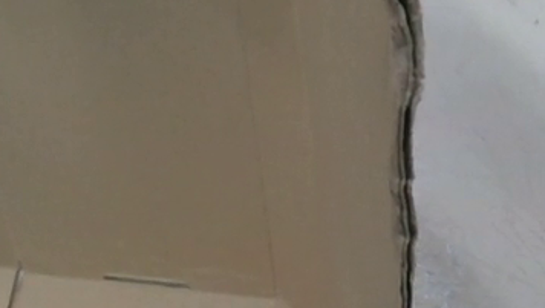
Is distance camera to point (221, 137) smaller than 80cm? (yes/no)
yes
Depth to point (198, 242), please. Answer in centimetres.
Around 42.5cm.
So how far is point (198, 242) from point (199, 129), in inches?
Looks like 3.3in.
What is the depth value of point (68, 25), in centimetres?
Point (68, 25) sits about 36.4cm away.
